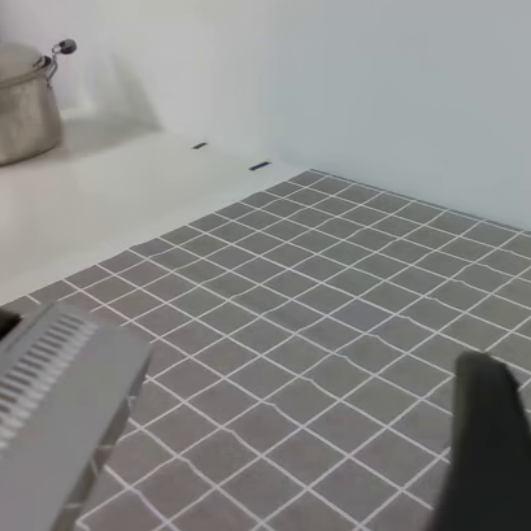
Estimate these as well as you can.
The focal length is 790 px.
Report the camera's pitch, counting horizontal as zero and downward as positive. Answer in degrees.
27

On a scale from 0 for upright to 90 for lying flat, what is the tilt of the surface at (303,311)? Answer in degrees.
90

